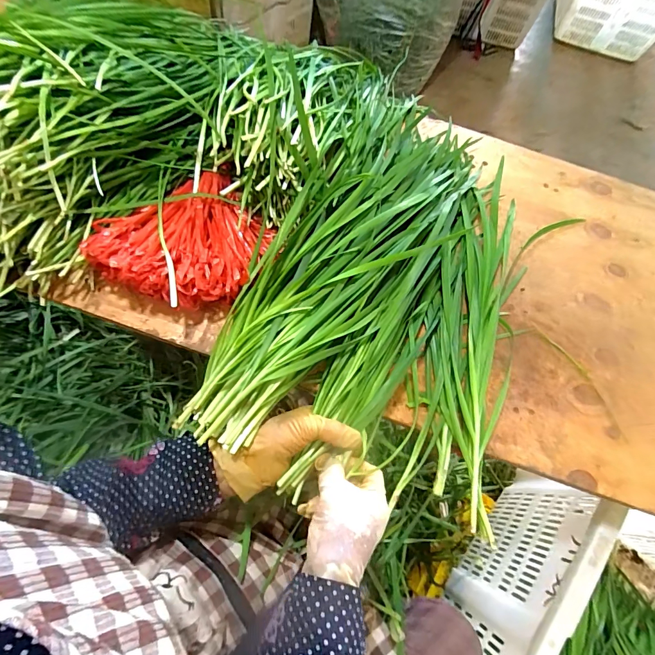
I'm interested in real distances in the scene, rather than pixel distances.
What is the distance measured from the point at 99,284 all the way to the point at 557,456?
54.8 cm

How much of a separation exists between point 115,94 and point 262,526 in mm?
518

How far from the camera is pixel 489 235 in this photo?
1.619 ft

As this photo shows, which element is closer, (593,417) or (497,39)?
(593,417)

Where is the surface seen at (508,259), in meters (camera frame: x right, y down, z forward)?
(0.234, -0.088, 0.481)

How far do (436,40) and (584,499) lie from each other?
1.529 m

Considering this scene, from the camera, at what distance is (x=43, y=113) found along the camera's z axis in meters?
0.342

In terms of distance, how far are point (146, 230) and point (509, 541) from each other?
729 millimetres

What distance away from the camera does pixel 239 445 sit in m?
0.335

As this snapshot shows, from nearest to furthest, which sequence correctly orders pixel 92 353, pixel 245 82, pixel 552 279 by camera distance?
pixel 245 82 < pixel 552 279 < pixel 92 353

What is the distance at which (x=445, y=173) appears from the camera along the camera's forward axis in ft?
1.667

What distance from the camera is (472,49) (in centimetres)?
167.0

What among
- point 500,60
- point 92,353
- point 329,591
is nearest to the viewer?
point 329,591

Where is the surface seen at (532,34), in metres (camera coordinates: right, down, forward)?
(0.968, -1.388, 1.761)

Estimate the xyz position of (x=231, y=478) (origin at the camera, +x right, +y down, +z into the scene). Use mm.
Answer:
(-87, 138, 339)

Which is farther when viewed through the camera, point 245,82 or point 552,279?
point 552,279

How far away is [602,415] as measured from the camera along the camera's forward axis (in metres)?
0.430

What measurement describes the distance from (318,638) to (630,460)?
382 mm

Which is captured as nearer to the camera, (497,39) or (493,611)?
(493,611)

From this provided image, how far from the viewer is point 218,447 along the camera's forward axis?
346mm

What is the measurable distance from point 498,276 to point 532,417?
6.74 inches

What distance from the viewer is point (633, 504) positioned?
1.303 feet

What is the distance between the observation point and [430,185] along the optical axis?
18.92 inches
